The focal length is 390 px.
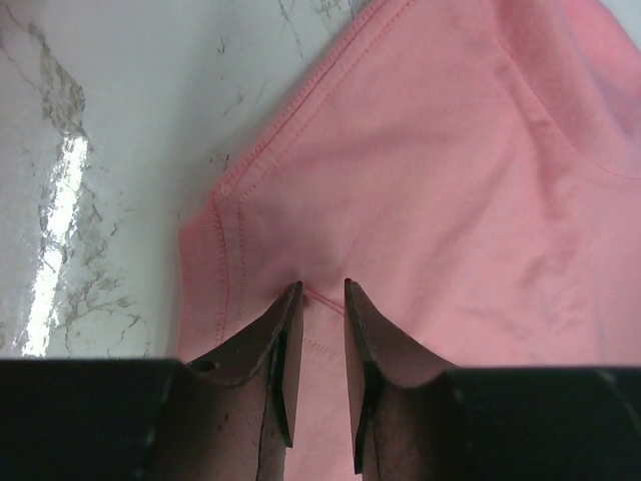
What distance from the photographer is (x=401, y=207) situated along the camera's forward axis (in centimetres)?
16.2

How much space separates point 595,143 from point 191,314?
175mm

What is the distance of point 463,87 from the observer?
0.514 feet

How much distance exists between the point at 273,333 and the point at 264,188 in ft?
0.189

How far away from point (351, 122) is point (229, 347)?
0.093m

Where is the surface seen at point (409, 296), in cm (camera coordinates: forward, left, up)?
(17.9, -3.8, -2.5)

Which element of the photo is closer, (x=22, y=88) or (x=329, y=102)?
(x=22, y=88)

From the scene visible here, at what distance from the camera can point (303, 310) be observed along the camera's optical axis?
15.7 cm

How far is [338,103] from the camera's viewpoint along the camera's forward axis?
14.0 cm

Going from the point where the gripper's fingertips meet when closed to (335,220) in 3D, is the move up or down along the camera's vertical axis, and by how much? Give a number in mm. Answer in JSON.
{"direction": "up", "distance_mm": 27}

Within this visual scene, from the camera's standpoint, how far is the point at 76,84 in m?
0.111

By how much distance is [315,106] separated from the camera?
13.6cm

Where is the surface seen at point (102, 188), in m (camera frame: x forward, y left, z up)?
(0.121, 0.069, 0.016)

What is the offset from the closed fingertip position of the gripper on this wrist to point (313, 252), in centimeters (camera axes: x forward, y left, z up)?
(0.1, 0.3, 1.5)

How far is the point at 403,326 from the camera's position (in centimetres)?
18.2

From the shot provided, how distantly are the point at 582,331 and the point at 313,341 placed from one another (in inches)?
6.98

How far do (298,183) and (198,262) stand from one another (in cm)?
4.4

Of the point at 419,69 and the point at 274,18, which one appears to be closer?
the point at 274,18

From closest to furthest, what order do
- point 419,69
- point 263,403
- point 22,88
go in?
1. point 263,403
2. point 22,88
3. point 419,69

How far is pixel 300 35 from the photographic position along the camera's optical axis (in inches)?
5.12

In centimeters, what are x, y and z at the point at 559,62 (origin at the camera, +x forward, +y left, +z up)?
(14.2, -8.6, 6.6)

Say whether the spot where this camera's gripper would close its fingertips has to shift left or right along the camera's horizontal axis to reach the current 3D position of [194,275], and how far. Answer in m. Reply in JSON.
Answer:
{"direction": "left", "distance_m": 0.044}

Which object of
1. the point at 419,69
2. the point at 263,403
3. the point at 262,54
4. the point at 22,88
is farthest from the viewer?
the point at 419,69

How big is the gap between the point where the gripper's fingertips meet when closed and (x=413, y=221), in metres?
0.050

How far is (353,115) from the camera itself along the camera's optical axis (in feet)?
0.469

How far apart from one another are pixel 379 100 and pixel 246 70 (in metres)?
0.049

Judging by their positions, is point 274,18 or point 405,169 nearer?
point 274,18
